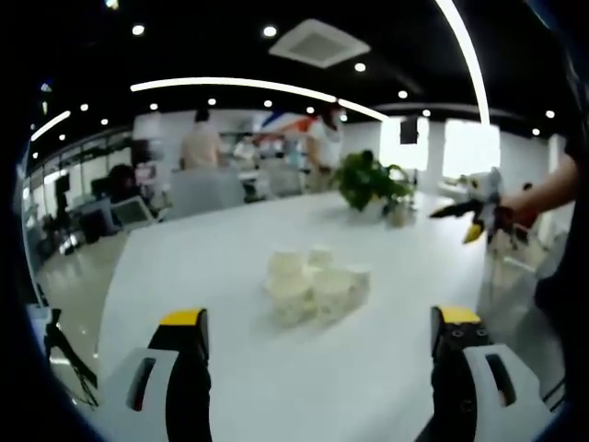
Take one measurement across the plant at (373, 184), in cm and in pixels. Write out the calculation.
True size ≈ 30.3 cm
Edges: (353, 153), (389, 207)
Size in the image = √((389 - 353)² + (207 - 153)²) = 65 px
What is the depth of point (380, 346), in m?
0.276
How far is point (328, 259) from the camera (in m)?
0.446
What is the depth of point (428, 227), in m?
0.841
